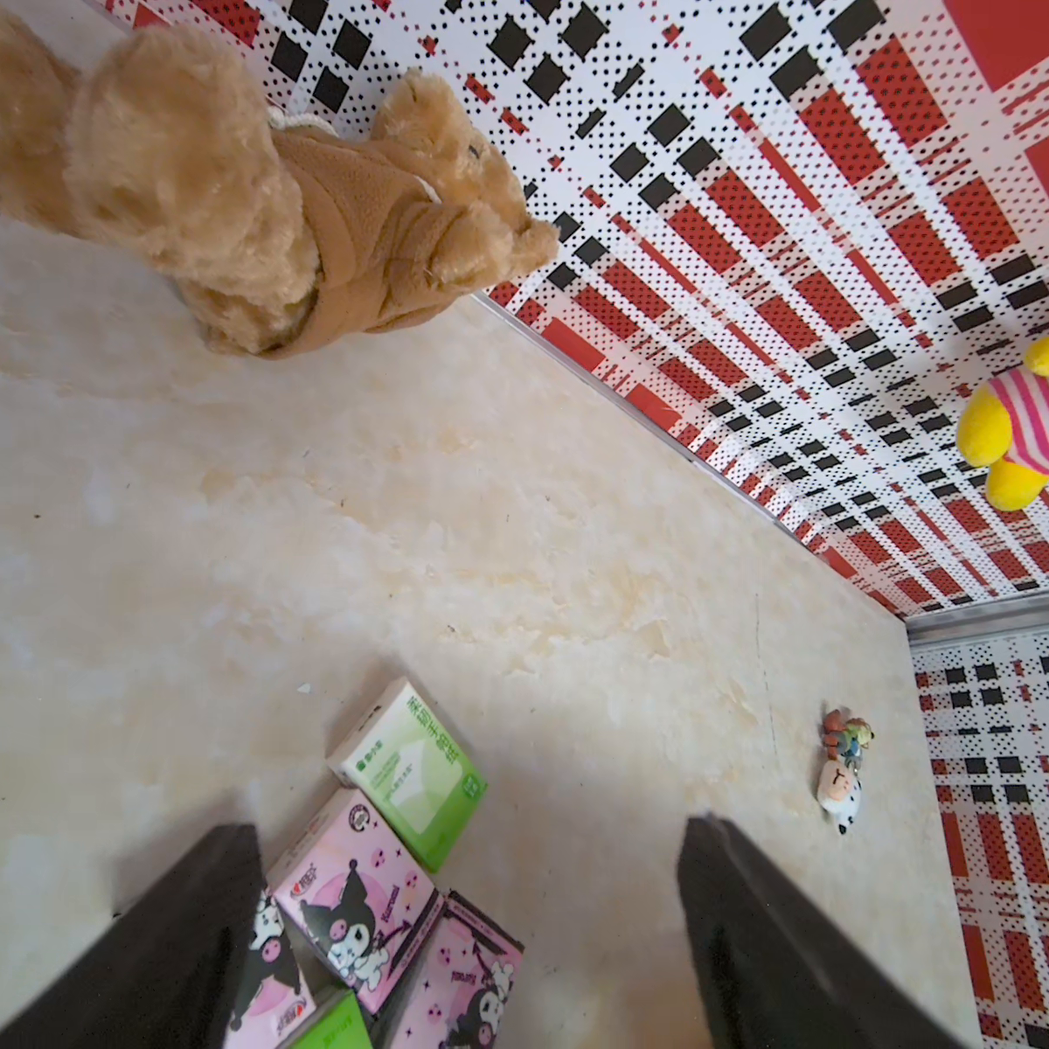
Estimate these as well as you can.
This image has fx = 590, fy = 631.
Would the brown plush bear survive a crop that discards the left half of the image?
a) no
b) yes
a
Measured horizontally, which side edge of the photo is a longer distance from the brown plush bear: right or left?
a) left
b) right
b
